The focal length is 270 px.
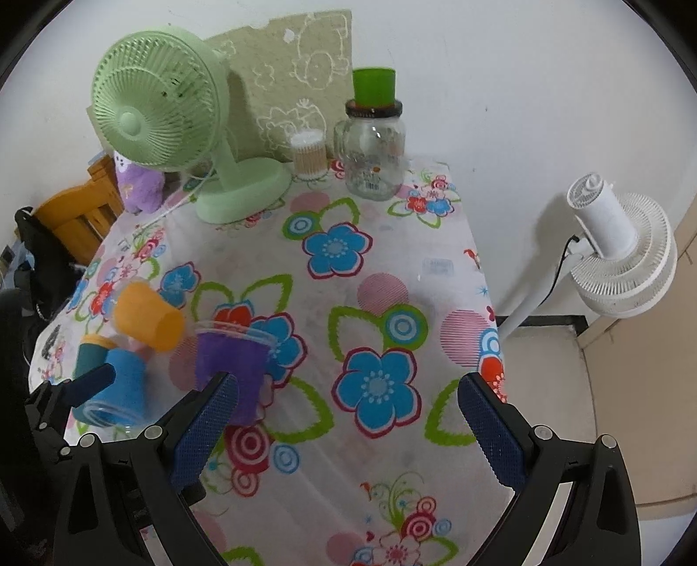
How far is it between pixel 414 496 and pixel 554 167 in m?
0.631

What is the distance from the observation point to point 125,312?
223mm

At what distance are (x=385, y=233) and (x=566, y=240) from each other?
603 millimetres

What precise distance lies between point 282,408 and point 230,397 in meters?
0.139

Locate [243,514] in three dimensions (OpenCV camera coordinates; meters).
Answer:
(-0.094, 0.204, 0.160)

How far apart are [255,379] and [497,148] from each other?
1.791ft

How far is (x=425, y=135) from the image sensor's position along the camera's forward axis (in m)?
0.428

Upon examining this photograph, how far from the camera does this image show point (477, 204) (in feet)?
1.764

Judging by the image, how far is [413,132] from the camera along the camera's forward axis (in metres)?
0.427

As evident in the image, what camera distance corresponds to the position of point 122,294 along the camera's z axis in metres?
0.227

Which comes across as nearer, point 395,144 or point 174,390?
point 174,390

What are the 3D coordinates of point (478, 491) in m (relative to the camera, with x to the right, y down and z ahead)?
(0.114, 0.179, 0.162)

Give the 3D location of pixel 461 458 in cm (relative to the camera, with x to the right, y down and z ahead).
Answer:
(9.9, 15.1, 18.4)

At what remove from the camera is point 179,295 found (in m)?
0.307

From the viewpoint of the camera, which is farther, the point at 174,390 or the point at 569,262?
the point at 569,262

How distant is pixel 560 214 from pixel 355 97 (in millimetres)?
569

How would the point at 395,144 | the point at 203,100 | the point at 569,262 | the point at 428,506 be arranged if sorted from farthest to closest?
the point at 569,262 → the point at 395,144 → the point at 203,100 → the point at 428,506

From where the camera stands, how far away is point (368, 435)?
0.205 m

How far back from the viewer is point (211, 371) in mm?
187

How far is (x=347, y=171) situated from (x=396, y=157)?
0.238ft

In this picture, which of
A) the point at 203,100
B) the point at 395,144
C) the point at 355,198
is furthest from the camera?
the point at 355,198

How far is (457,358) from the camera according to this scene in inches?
9.45

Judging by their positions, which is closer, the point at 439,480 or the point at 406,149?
the point at 439,480
